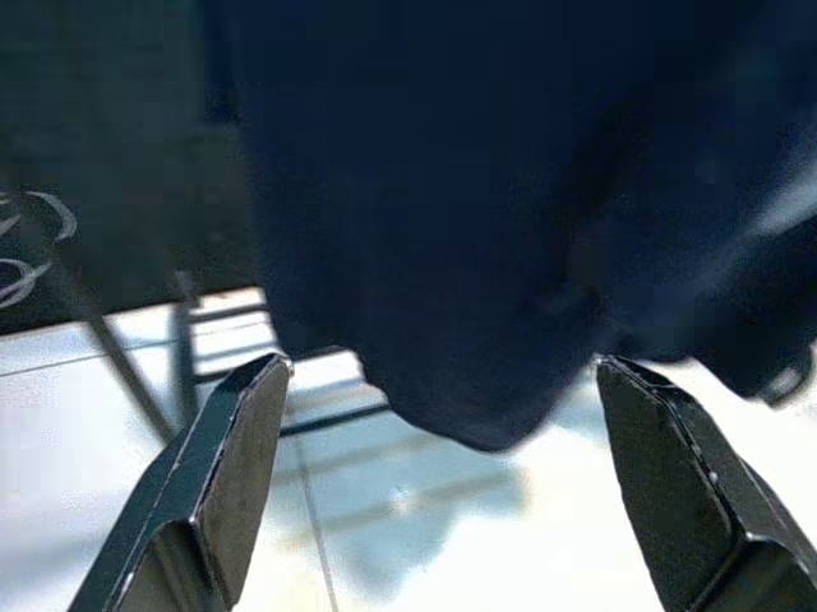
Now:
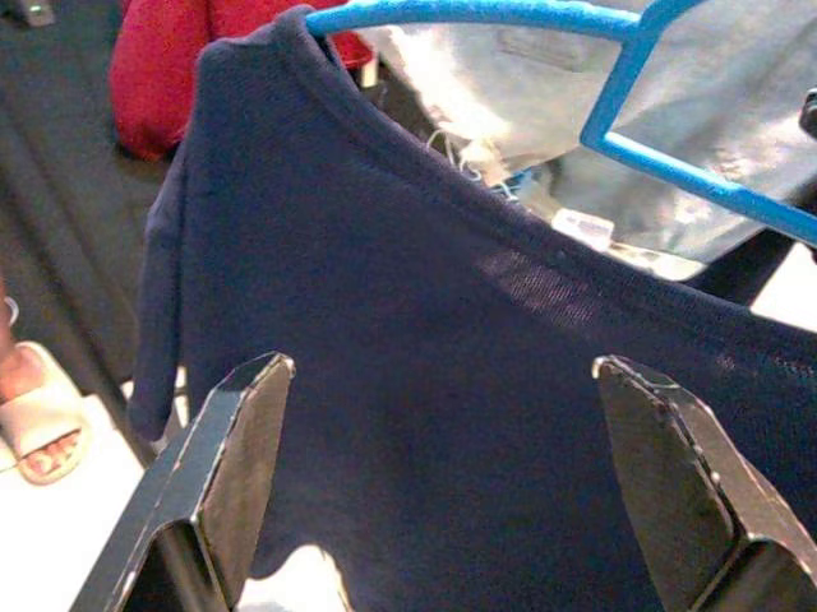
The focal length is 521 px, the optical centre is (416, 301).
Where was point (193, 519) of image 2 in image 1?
on the gripper
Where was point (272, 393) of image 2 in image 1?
on the gripper
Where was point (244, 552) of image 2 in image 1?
on the gripper
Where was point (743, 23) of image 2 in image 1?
out of view
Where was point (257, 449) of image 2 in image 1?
on the gripper
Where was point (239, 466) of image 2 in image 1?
on the gripper
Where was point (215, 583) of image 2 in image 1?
on the gripper
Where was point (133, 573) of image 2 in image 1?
on the gripper
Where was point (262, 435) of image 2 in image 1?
on the gripper
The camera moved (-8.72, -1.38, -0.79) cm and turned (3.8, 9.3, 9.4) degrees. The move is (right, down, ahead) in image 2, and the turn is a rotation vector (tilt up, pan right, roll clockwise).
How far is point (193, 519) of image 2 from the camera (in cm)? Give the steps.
Same point in image 1: it moves with the camera, so can't triangulate
Depth by eye: about 6.5 cm
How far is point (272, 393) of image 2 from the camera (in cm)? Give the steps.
Same point in image 1: it moves with the camera, so can't triangulate
Depth by eye: about 9.3 cm
